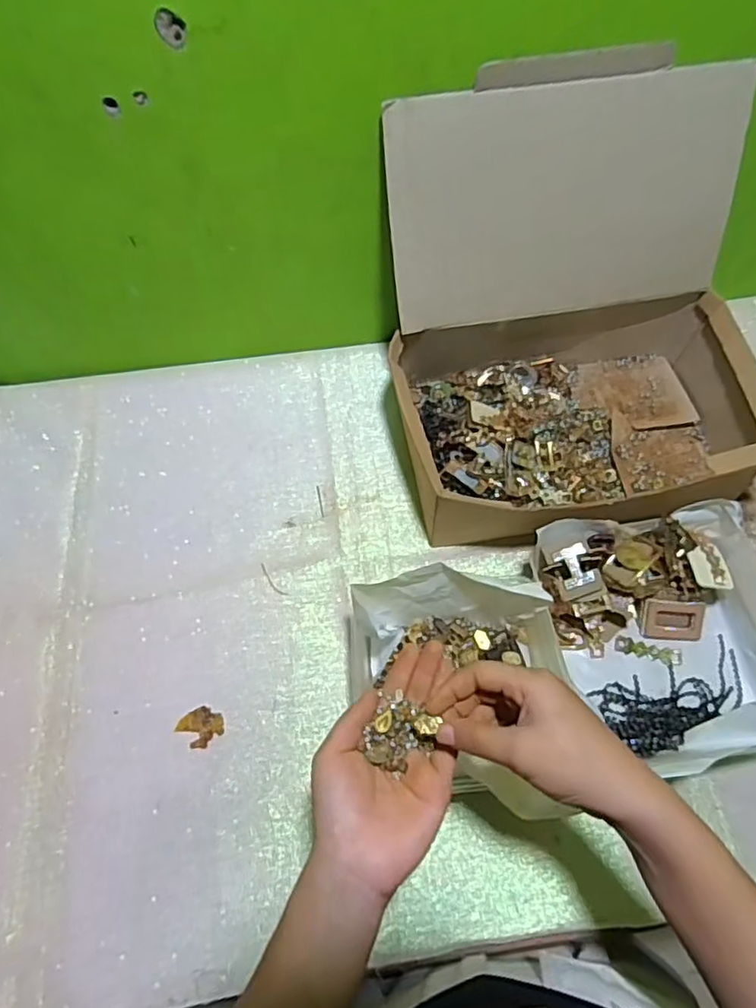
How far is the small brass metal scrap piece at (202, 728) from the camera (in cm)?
54.3
